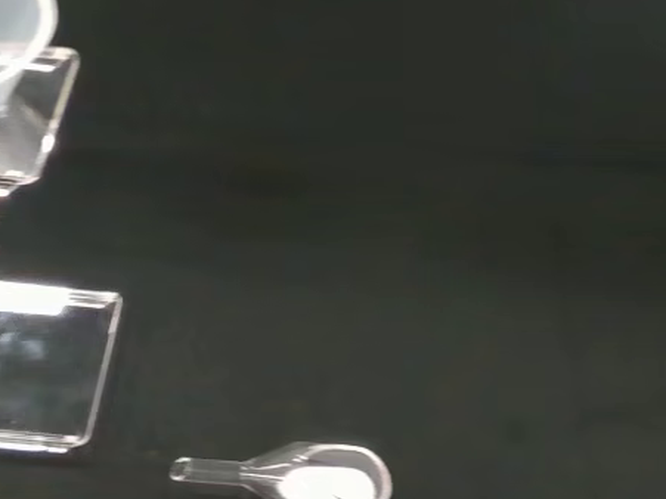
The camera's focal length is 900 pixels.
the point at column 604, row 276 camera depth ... 56.6 centimetres
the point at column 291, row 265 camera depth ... 54.5 centimetres
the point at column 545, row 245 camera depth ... 57.8 centimetres
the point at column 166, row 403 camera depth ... 47.6 centimetres
